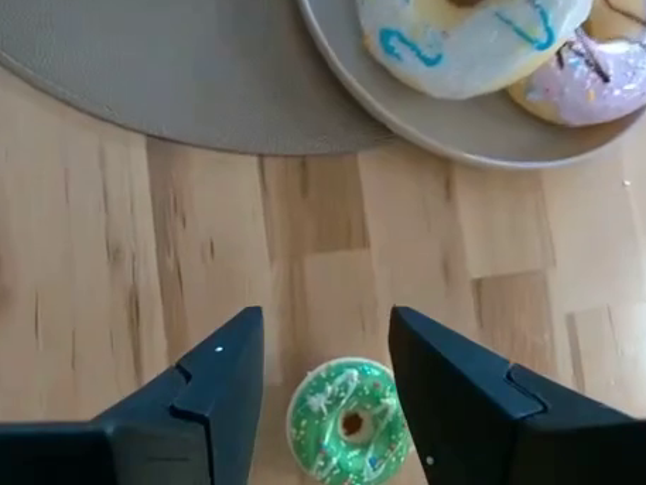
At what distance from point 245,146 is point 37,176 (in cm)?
8.3

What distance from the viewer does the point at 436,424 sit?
8.3cm

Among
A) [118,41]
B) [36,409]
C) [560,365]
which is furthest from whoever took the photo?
[560,365]

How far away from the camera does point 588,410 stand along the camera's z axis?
0.064 metres

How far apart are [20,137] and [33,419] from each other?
0.108 m

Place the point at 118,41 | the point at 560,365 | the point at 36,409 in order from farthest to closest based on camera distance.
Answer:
the point at 560,365 > the point at 118,41 > the point at 36,409

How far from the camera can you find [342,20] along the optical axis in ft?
0.652

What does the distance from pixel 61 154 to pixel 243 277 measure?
8.7cm

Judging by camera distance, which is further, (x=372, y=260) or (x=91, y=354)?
(x=372, y=260)

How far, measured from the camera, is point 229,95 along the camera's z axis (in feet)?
0.631

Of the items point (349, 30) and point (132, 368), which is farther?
point (349, 30)

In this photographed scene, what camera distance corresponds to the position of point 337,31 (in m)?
0.196

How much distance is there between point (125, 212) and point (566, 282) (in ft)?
0.653

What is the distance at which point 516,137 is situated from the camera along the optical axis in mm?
207

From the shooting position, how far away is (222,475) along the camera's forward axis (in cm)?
6.5

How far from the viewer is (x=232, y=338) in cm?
8.4

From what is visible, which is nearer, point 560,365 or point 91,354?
point 91,354

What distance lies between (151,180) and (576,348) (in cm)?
20.4

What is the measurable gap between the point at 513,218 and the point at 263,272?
0.389 ft

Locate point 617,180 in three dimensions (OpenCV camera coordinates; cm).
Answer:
(14.3, -3.0, 23.4)

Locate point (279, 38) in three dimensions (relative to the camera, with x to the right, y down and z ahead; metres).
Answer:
(-0.020, -0.089, 0.200)

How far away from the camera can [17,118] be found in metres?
0.171

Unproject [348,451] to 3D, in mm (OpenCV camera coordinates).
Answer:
(9, 79, 174)
